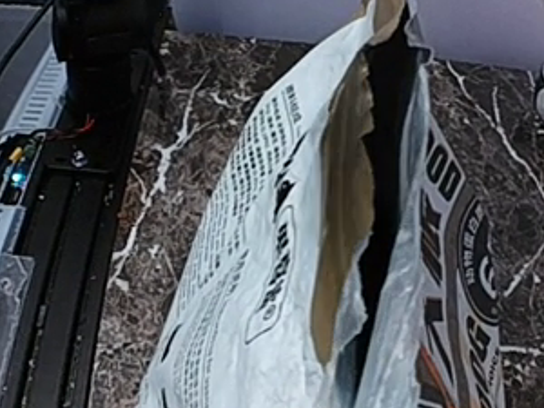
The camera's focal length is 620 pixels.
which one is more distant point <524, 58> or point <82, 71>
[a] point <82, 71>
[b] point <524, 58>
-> b
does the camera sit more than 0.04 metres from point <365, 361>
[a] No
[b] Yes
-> b
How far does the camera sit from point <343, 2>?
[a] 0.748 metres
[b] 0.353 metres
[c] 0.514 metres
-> a
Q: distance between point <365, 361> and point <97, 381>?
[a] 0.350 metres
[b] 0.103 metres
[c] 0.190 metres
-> a
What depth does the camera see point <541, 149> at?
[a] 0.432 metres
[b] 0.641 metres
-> b
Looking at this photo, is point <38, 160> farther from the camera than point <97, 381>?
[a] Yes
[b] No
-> a
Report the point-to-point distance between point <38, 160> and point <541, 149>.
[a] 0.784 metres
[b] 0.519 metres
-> b
